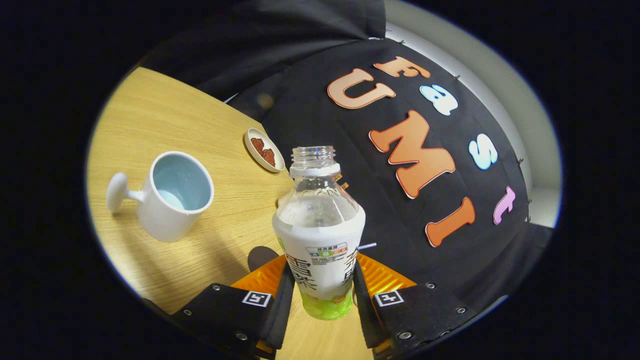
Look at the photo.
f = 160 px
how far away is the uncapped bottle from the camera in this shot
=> 8.0 centimeters
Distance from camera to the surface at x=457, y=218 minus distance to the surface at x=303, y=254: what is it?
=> 43.0 centimeters
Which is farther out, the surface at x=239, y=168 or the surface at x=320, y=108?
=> the surface at x=320, y=108
